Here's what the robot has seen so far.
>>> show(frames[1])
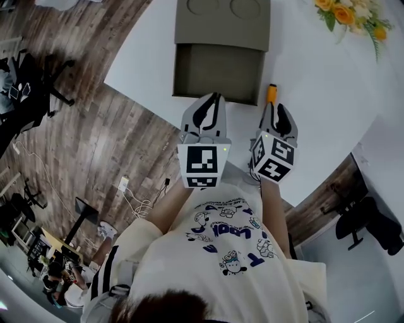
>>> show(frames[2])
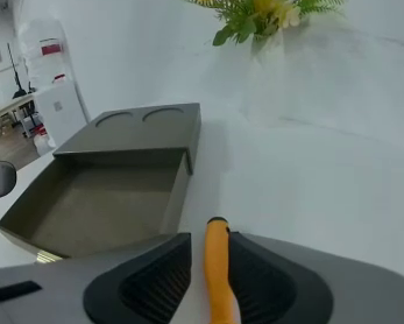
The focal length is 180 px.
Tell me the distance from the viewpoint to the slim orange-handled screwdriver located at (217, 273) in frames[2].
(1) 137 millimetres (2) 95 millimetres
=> 1
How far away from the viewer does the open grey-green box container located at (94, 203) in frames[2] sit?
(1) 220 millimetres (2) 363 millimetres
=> 1
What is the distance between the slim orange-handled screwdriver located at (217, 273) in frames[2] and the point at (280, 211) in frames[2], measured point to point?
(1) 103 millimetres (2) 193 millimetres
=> 1
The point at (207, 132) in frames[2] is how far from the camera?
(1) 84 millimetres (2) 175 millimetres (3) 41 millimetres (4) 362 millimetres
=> 4
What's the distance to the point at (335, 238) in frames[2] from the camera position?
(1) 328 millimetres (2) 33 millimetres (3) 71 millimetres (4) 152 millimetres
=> 4
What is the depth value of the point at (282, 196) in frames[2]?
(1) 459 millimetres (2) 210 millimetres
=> 2
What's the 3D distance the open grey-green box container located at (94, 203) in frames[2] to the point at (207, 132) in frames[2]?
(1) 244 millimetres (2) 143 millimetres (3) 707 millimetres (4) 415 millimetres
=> 1
